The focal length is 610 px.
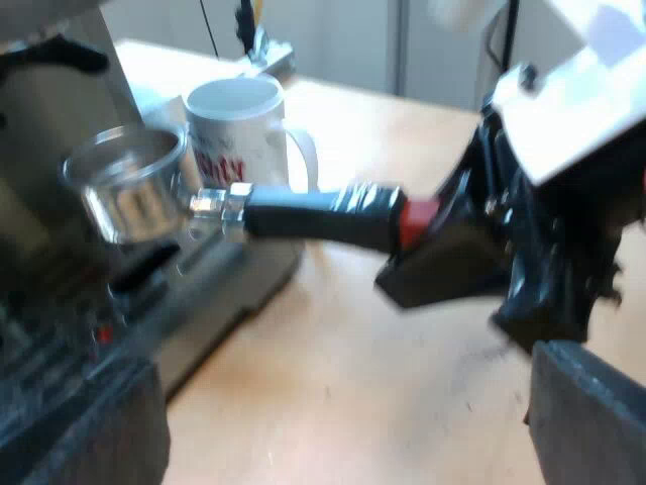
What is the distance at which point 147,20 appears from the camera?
1.438 meters

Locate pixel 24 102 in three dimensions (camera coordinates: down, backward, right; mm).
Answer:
(-93, -371, -184)

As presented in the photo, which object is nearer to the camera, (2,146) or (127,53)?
(2,146)

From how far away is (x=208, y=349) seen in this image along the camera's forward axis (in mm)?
405

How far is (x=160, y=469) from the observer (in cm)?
11.6

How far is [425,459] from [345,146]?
1.151 ft

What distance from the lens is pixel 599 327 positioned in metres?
0.412

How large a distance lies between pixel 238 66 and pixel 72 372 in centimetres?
47.2

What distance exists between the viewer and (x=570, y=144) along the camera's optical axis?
189mm

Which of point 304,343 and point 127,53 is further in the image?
point 127,53

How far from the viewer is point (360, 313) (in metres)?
0.428

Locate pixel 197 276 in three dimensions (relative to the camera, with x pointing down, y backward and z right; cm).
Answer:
(1.1, -38.0, -8.3)

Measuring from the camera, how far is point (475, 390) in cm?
37.6

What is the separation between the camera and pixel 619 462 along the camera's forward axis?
0.088 metres

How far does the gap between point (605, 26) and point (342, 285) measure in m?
0.292

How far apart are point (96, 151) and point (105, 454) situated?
0.867ft

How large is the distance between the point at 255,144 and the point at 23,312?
20.9 centimetres

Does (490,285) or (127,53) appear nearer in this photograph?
(490,285)

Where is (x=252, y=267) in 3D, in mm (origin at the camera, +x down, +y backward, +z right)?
(6, -401, -51)

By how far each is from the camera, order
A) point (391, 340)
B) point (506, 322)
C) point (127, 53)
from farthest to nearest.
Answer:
point (127, 53)
point (391, 340)
point (506, 322)

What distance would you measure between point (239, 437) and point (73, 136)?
0.737ft

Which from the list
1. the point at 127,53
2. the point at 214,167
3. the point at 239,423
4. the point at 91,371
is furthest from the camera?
the point at 127,53

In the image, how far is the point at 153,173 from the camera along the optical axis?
294 millimetres
